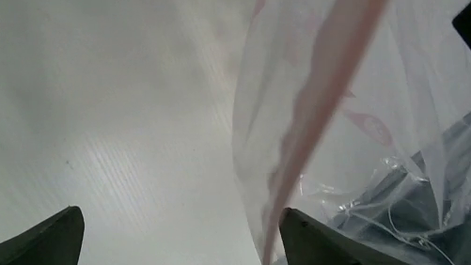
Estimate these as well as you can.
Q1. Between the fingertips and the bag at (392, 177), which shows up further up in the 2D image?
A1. The bag at (392, 177) is further up in the 2D image.

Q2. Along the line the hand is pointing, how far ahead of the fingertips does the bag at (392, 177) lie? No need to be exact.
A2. About 22 centimetres, forward only.

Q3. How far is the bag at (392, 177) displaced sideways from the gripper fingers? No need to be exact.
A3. For the bag at (392, 177): 26 centimetres right.

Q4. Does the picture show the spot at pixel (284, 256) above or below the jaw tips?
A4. The spot at pixel (284, 256) appears below the jaw tips in the picture.

